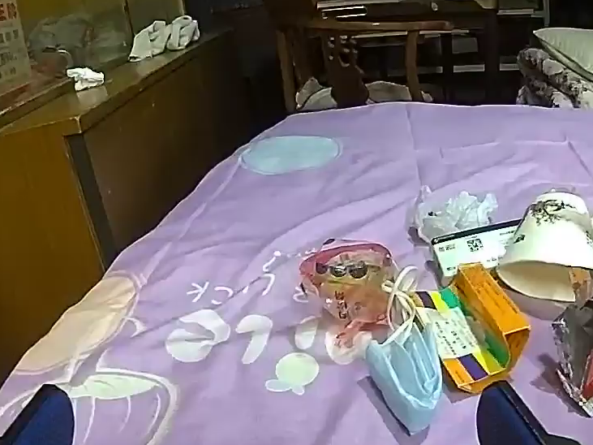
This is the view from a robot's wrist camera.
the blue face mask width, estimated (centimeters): 4.2
